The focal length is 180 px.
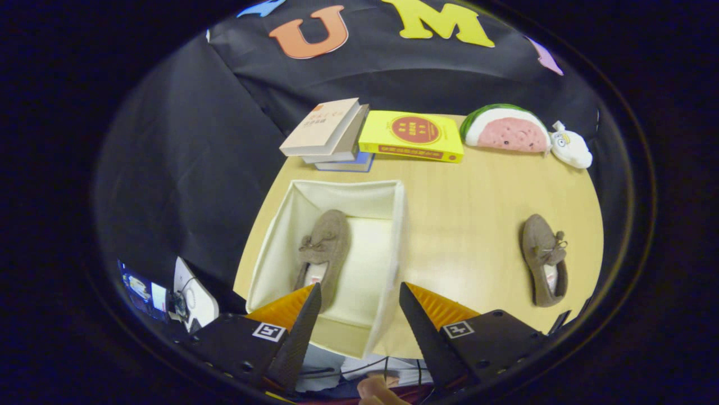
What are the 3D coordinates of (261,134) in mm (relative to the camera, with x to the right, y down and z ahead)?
(-564, -447, 794)

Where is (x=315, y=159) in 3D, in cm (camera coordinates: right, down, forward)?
(-13.4, -14.5, 46.8)

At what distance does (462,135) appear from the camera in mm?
429

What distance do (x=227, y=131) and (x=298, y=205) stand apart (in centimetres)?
79.6

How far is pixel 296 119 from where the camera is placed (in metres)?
0.790

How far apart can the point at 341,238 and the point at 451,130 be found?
442 mm

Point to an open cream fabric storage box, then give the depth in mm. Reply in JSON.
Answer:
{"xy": [395, 224], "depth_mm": 209}

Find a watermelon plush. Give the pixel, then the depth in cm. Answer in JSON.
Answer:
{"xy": [505, 129], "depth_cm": 32.6}

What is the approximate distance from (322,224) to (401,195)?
179 mm

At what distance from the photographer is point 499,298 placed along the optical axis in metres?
0.225

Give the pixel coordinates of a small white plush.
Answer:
[572,147]

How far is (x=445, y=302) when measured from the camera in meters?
0.099

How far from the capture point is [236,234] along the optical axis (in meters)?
0.868

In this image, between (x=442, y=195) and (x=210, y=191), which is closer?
(x=442, y=195)

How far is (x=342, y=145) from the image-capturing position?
43.4cm

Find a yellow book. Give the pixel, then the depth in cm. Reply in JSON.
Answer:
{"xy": [413, 136], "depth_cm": 42.4}

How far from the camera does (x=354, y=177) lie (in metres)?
0.474

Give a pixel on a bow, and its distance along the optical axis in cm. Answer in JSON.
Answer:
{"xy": [306, 244], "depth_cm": 32.2}

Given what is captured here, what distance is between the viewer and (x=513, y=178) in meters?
0.351

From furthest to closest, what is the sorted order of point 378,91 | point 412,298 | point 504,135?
point 378,91, point 504,135, point 412,298

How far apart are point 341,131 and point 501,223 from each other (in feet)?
1.553

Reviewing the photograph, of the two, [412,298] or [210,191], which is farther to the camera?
[210,191]
